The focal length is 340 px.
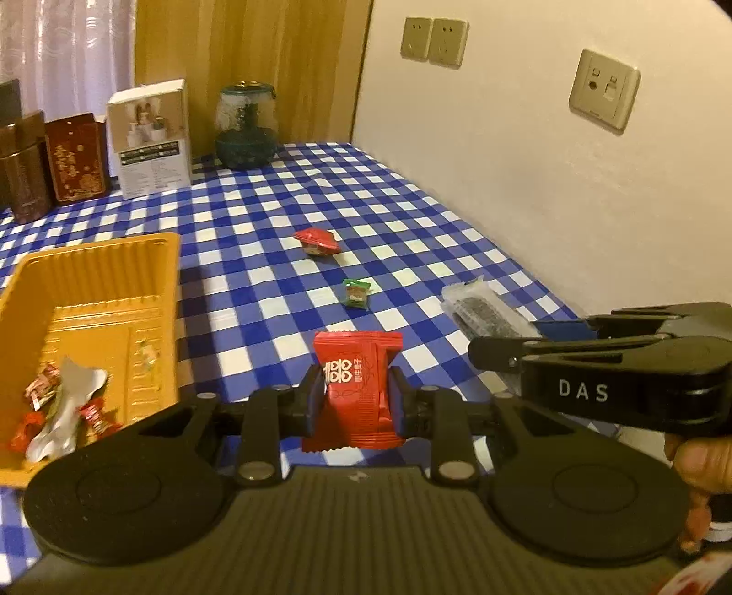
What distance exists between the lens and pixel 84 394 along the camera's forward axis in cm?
21.5

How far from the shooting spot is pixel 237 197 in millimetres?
525

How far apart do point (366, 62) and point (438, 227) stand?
0.468m

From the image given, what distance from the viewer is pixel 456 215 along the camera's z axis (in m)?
0.572

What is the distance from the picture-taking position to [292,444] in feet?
0.776

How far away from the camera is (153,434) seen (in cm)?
6.9

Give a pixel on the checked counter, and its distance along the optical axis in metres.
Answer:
(411, 219), 0.531 metres

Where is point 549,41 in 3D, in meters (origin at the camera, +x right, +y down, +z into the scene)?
(0.259, -0.332, 0.311)

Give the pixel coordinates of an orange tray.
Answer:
(92, 274)

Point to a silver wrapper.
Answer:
(68, 412)

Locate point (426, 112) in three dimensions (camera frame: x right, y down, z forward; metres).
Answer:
(0.131, -0.328, 0.565)

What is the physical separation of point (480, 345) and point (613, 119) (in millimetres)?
348

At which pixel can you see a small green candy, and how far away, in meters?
[357,293], 0.364 meters

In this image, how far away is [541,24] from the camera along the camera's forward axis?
30.7 centimetres

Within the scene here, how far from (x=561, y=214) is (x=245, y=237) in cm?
43.0

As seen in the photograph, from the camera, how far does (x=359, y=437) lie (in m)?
0.136

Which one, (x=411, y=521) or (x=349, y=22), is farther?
(x=349, y=22)

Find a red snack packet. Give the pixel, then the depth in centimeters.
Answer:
(354, 389), 14.2 centimeters

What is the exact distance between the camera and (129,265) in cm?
31.4

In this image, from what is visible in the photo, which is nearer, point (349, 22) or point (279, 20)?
point (279, 20)

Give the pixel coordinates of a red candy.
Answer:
(316, 240)

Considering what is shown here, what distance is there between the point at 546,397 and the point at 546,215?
1.264 ft

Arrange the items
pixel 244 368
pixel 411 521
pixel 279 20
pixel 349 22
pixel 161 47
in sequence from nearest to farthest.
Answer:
pixel 411 521
pixel 244 368
pixel 161 47
pixel 279 20
pixel 349 22
